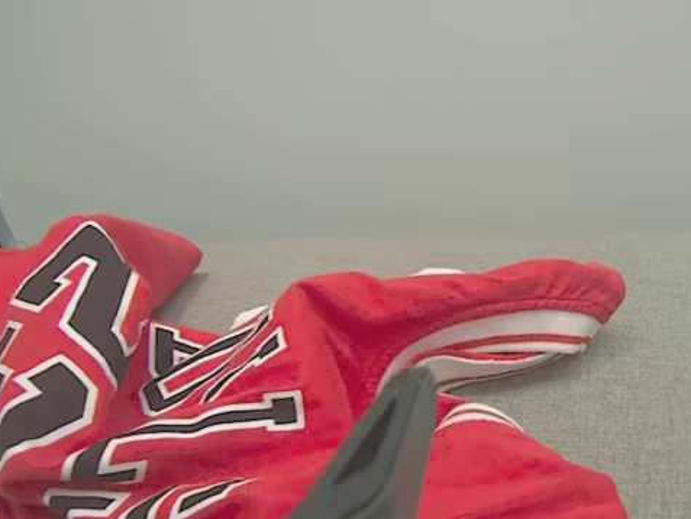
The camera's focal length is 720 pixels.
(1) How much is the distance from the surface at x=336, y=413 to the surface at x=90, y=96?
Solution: 30.1 in
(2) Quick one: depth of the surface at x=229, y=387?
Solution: 9.8 in
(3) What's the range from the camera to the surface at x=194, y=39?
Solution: 32.7 in
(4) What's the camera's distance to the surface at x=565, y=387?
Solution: 11.1 in
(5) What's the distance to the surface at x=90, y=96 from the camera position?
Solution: 35.9 in
